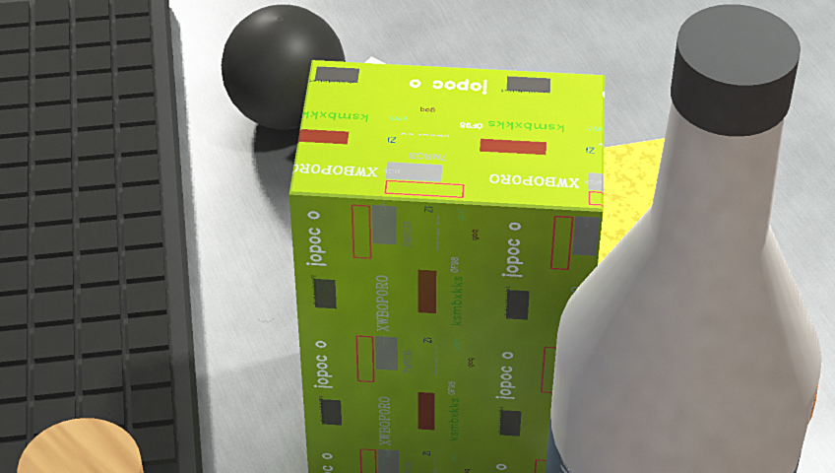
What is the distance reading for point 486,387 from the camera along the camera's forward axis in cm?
69.4

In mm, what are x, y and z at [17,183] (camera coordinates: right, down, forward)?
(-175, -23, 829)

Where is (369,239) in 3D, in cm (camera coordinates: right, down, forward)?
(-1.6, 0.1, 64.0)

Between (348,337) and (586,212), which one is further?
(348,337)

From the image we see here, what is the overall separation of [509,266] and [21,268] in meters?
0.248

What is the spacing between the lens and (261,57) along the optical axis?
0.837m

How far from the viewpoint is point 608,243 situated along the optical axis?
79.3 centimetres

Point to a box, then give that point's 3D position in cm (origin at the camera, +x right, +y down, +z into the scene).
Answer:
[439, 260], at (0.8, 0.8, 64.5)

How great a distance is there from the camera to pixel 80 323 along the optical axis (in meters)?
0.778

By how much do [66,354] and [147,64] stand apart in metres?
0.175

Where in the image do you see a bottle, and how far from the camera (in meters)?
(697, 285), 0.502 meters

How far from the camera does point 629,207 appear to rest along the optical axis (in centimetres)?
80.8

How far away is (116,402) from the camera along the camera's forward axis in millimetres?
746

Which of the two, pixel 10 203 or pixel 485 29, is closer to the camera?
pixel 10 203

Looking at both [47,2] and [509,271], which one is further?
[47,2]

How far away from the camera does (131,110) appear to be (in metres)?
0.861

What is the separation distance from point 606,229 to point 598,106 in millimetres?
151

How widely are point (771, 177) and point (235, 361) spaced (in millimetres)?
348

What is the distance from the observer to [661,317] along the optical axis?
1.670 feet
